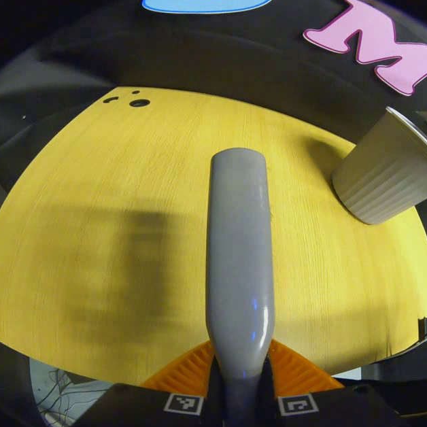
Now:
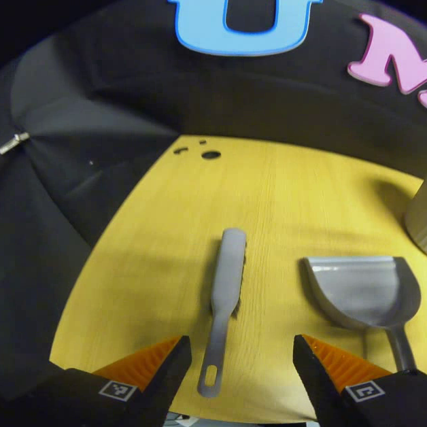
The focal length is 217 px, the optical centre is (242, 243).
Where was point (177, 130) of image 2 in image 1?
[113, 82]
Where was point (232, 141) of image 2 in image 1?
[166, 92]
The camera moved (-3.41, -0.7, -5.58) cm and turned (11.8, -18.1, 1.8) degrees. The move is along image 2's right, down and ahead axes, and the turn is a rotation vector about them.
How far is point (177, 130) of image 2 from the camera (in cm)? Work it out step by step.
Match in image 1: (113, 82)
Lens distortion: too large to triangulate
Estimated depth: about 56.7 cm
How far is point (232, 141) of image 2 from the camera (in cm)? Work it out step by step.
Match in image 1: (166, 92)
Lens distortion: too large to triangulate
Estimated depth: about 60.2 cm
